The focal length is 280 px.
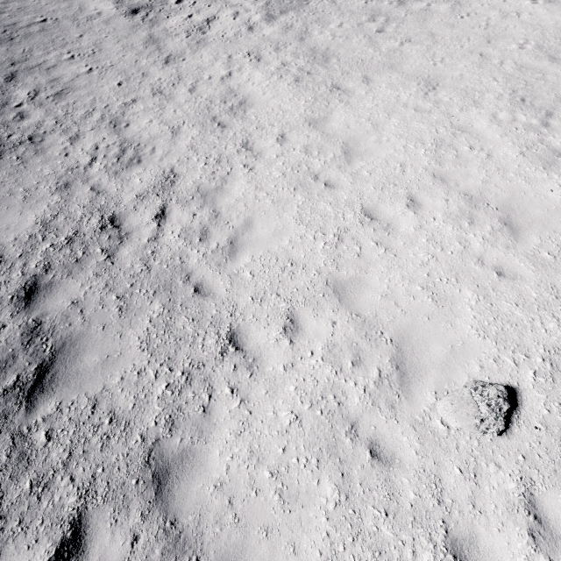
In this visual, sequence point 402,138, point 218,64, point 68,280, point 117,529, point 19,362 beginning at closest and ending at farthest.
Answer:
point 117,529 < point 19,362 < point 68,280 < point 402,138 < point 218,64

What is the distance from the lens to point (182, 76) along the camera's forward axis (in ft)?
32.9

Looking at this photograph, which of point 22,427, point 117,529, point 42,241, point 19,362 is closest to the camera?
point 117,529

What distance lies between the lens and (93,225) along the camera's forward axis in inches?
252

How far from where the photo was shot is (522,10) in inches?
447

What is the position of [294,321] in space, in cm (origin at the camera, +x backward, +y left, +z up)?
(-529, -26, -77)

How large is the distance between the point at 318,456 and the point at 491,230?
572 centimetres

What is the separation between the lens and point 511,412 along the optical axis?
4.24m

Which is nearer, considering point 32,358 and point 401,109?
point 32,358

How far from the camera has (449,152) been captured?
7.39 meters

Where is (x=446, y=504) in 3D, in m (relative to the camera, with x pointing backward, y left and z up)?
(-3.76, -2.23, -3.00)

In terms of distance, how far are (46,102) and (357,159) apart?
964cm

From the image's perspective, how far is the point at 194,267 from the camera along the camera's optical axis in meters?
6.01

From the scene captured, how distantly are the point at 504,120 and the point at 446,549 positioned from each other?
387 inches

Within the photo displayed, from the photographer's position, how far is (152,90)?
31.1ft

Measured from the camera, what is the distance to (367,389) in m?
4.57

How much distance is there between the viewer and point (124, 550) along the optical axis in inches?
139

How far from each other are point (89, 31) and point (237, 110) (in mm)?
7886

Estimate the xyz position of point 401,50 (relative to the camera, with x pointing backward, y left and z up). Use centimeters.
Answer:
(-1041, -447, 854)

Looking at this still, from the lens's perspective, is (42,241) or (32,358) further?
(42,241)

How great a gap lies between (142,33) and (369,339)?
14.8 m

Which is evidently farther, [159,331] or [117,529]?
[159,331]

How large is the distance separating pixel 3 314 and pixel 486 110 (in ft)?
41.6
